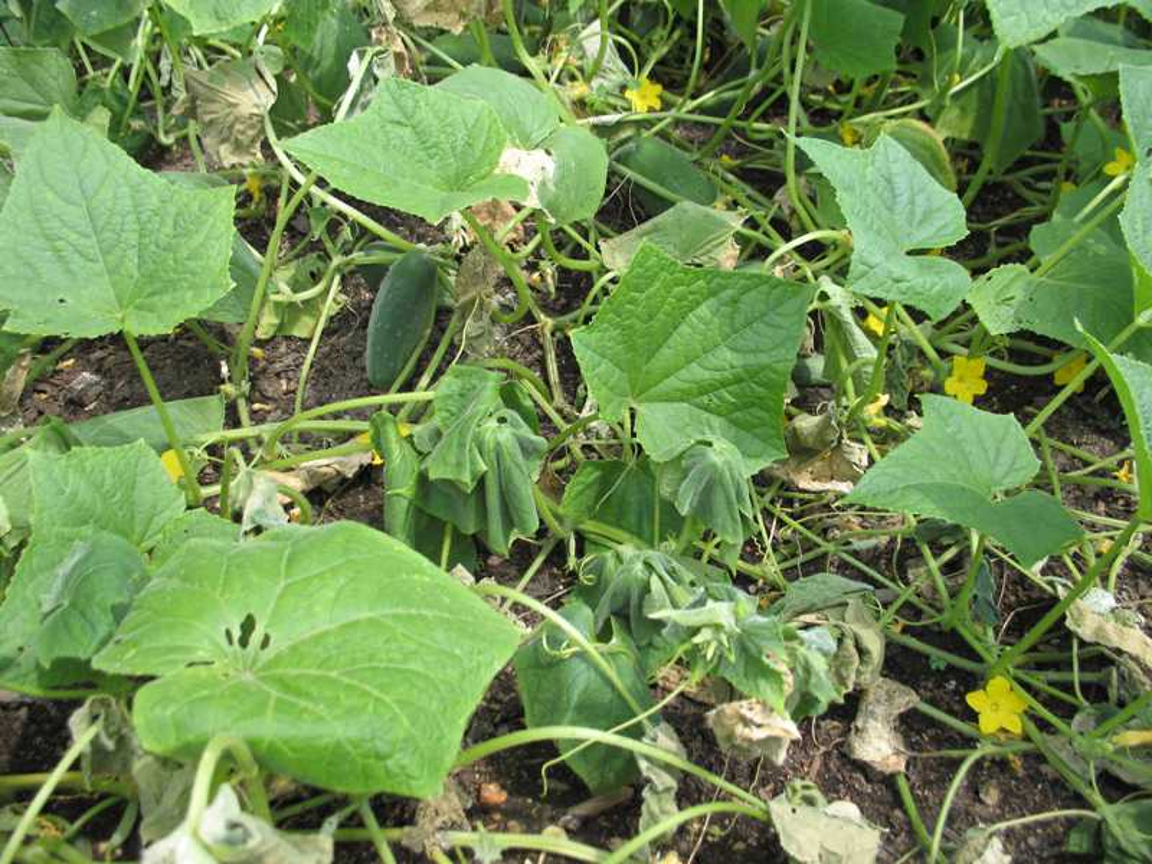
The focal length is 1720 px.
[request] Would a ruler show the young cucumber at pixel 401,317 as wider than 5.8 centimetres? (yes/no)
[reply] no
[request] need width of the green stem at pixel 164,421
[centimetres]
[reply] 0.6 centimetres
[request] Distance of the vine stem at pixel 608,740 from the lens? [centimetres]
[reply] 87.7 centimetres
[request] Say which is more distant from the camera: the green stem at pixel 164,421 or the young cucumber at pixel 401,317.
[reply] the young cucumber
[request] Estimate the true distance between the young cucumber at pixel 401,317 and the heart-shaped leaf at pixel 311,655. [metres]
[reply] 0.406 metres
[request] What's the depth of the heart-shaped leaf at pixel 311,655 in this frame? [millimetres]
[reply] 787 millimetres
